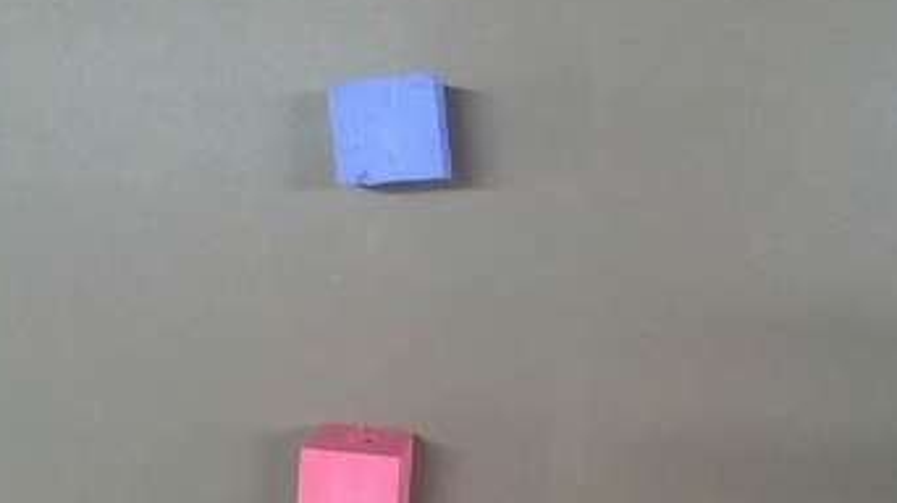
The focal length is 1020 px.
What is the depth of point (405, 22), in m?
0.62
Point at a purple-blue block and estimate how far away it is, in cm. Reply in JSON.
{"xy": [389, 119], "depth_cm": 57.7}
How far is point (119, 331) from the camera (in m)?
0.65
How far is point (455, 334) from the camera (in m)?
0.65
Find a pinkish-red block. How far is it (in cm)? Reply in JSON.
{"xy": [352, 467], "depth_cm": 60.1}
